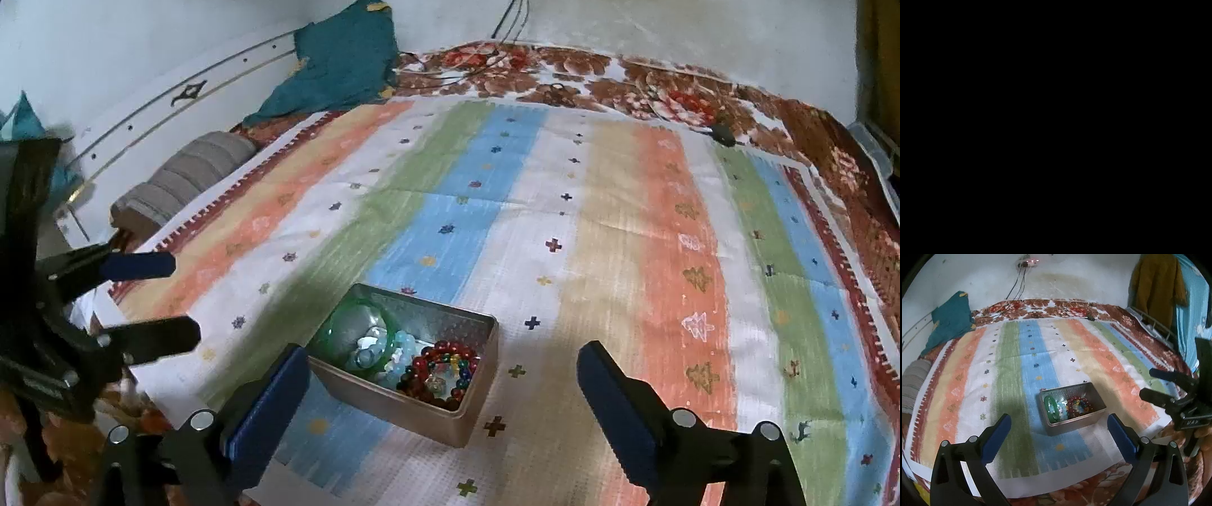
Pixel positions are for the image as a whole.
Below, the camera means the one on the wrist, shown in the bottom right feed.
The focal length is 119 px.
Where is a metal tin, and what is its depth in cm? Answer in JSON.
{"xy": [1076, 427], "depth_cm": 27.0}
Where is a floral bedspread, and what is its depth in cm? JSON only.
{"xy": [1057, 308], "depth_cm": 85.4}
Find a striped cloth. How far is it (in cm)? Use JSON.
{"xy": [1037, 355], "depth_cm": 46.7}
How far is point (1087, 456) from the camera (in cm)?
22.7
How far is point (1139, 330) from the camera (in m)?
0.90
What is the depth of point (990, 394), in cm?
31.9
